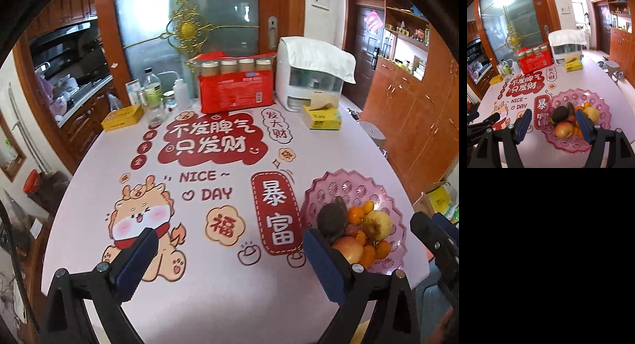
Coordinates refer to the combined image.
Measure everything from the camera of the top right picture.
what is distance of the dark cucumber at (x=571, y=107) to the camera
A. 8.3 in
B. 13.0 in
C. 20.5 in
B
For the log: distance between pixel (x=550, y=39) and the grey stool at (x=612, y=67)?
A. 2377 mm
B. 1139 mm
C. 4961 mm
B
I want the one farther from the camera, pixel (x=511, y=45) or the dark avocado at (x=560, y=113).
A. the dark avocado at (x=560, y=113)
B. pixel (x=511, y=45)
B
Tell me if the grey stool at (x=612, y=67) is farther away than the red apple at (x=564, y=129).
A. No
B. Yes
B
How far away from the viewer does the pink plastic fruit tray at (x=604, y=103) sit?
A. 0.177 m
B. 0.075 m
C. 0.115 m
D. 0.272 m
D
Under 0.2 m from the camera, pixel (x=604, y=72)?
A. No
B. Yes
A
